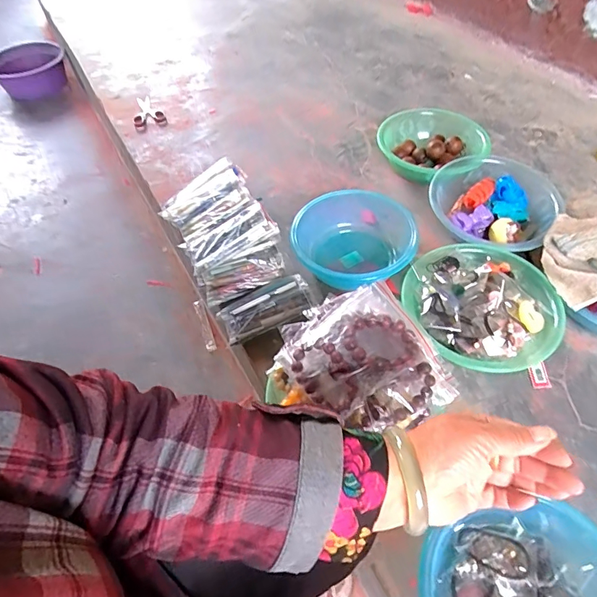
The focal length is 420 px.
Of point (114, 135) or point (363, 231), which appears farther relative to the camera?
point (114, 135)

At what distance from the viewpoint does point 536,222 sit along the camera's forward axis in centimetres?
81.0

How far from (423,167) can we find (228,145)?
1.703ft

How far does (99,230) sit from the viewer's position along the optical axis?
122.8 cm

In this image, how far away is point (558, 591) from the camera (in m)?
0.48

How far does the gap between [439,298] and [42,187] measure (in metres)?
1.33

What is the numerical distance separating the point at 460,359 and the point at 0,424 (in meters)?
0.56

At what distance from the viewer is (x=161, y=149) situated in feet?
3.54

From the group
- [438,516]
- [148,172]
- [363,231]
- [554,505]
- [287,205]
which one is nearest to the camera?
[438,516]

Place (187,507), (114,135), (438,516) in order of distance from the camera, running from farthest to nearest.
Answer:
(114,135)
(438,516)
(187,507)

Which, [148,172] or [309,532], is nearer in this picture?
[309,532]

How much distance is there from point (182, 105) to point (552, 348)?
110.4 centimetres

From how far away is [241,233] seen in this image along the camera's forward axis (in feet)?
2.44

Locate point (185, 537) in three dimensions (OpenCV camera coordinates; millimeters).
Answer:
(-75, 158, 279)

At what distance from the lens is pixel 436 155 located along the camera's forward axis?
36.41 inches

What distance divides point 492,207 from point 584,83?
2.118ft

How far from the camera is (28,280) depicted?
117.9cm

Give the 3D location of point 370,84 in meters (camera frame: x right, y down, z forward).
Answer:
(0.202, -0.599, 1.186)

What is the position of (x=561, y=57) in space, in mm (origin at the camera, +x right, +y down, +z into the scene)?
(741, -679, 1194)

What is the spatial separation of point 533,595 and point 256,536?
1.318ft

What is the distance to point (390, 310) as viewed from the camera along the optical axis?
0.52m

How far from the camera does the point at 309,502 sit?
0.910 feet

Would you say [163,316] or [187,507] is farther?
[163,316]
